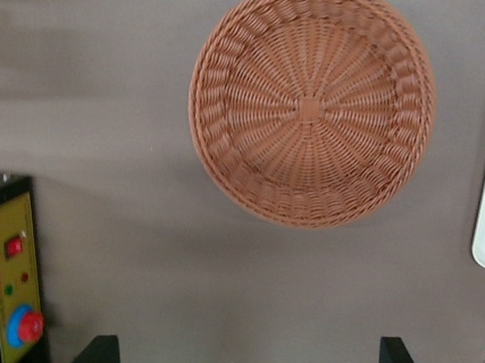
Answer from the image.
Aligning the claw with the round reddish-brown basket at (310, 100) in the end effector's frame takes 5 cm to the right and 11 cm up.
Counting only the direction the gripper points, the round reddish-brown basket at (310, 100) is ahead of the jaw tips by 42 cm.
